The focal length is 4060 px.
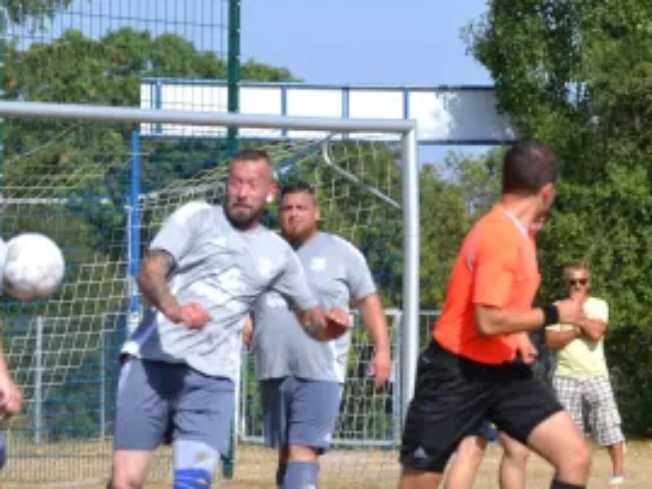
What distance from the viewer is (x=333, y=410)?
2584cm

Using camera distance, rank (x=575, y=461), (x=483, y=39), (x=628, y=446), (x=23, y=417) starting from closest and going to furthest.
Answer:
(x=575, y=461) < (x=23, y=417) < (x=628, y=446) < (x=483, y=39)

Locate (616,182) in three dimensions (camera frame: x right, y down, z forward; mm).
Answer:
(4730, -1006, 66066)

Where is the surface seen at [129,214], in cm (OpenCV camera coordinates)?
(-167, -26, 3465)

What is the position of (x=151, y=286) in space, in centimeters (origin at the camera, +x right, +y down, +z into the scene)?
(-72, 18, 1681)

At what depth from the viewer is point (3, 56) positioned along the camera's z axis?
35.6 metres

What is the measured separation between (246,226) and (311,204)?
753cm

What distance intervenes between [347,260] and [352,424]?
1744 centimetres

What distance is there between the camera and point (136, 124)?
3376 centimetres

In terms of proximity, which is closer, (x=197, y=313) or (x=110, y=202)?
(x=197, y=313)

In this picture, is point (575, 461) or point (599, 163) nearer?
point (575, 461)

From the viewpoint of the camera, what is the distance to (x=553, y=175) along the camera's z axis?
645 inches

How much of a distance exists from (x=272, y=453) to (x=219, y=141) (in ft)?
26.5

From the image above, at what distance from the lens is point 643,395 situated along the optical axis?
65.2 m

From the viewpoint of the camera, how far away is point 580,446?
634 inches

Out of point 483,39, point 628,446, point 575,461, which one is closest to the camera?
point 575,461

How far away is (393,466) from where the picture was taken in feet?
131

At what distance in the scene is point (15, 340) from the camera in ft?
113

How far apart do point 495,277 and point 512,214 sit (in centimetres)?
51

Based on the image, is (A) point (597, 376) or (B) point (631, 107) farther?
(B) point (631, 107)

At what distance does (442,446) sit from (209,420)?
1245mm

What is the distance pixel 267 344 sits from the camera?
26.1 meters

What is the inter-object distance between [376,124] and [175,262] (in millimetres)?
16066
